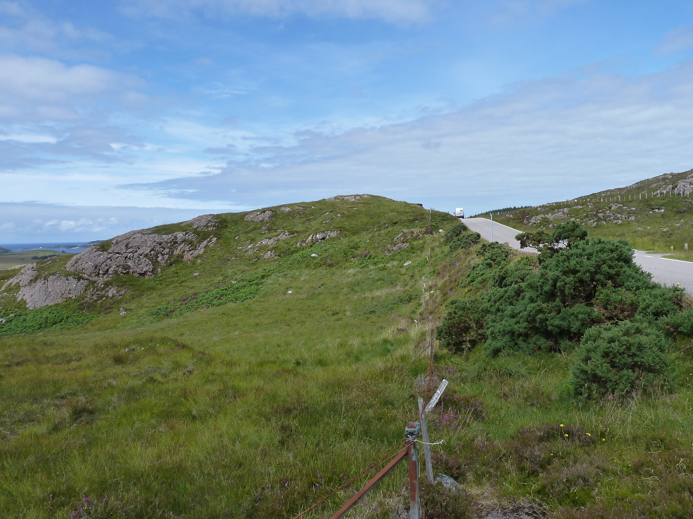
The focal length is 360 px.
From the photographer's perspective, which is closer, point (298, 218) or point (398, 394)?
point (398, 394)

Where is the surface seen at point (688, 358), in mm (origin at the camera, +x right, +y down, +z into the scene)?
(6856, 1989, 7022)

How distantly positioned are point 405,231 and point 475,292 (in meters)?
27.3

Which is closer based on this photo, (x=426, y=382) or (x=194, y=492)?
(x=194, y=492)

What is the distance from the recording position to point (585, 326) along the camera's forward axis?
27.4 ft

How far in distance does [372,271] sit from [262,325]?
42.0 ft

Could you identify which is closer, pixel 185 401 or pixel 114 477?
pixel 114 477

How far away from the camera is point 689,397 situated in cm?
589

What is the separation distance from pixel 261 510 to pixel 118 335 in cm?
3169

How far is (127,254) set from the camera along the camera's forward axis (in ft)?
169

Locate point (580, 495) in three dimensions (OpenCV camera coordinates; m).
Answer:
(2.59, 2.62, 3.93)

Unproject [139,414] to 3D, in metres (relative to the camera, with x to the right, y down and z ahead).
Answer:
(-4.52, 3.42, 8.23)

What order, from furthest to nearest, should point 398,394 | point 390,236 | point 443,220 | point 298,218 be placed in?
point 298,218, point 443,220, point 390,236, point 398,394

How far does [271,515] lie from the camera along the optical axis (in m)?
4.12

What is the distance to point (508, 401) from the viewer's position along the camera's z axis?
23.0 ft

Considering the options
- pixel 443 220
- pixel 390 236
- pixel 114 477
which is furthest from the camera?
pixel 443 220

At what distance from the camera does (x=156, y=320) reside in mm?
35061

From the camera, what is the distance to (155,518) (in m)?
4.17

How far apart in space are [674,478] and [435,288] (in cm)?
1907

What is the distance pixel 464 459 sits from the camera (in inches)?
198

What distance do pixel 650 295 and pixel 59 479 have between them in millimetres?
11630

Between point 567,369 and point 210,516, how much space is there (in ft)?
24.3

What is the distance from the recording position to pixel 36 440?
6.79m
